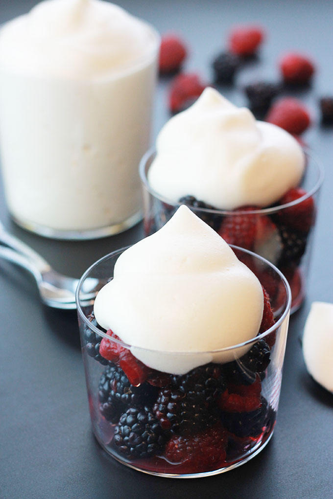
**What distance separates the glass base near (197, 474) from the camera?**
Depth: 17.5 in.

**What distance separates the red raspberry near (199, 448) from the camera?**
Depth: 16.9 in.

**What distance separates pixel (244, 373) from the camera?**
Depth: 16.5 in.

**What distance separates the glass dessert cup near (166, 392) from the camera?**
Depth: 16.5 in.

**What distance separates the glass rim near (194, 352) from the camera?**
Depth: 16.0 in.

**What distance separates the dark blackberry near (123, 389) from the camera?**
Depth: 16.8 in.

